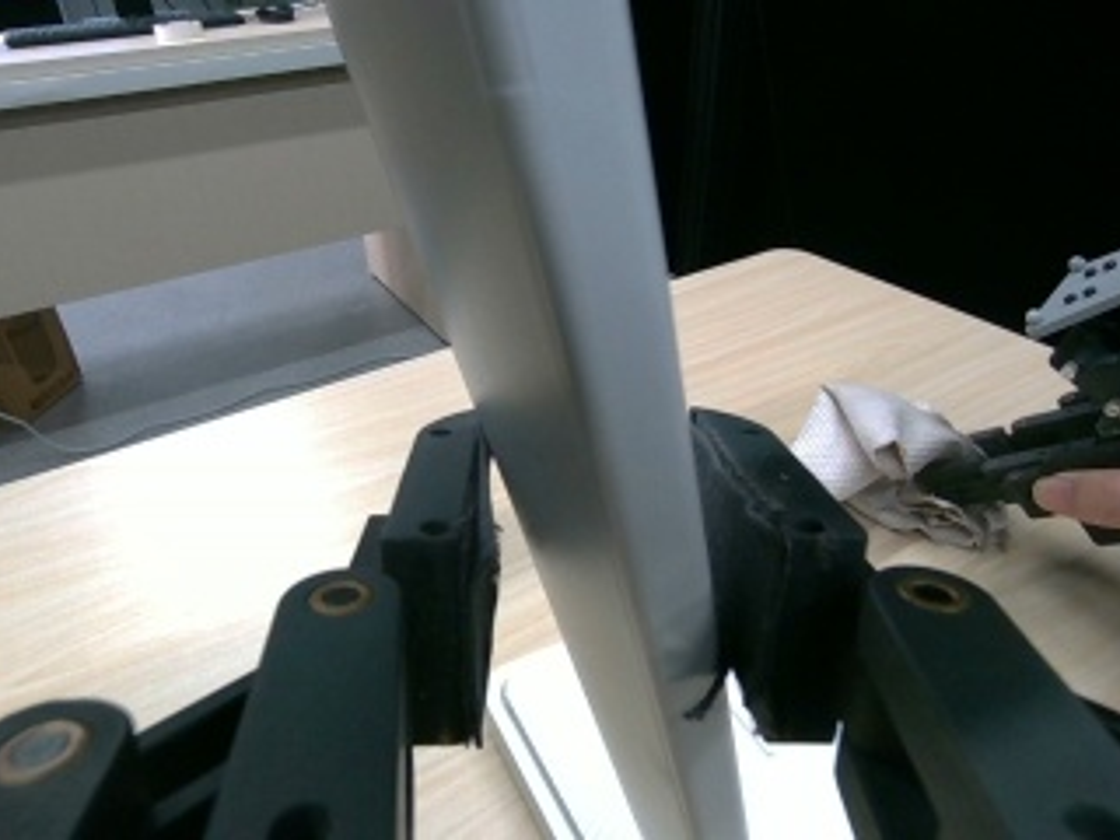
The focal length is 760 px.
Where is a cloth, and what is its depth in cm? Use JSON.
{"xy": [869, 439], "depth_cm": 37.3}
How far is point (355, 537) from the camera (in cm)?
39.6
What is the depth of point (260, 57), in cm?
138.2
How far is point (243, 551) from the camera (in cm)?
39.1
